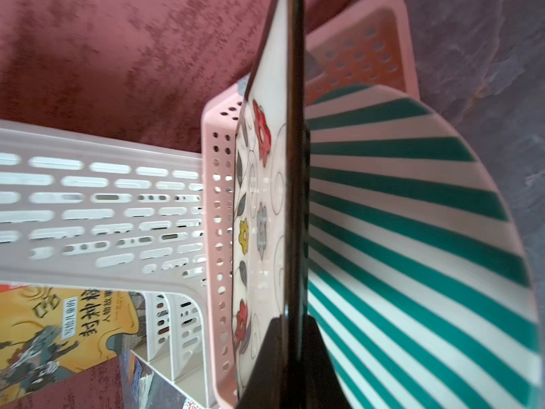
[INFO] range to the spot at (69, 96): 0.264 m
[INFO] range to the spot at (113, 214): 0.203 m
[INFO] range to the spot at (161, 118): 0.332 m
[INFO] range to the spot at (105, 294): 0.358 m
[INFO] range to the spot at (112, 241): 0.203 m
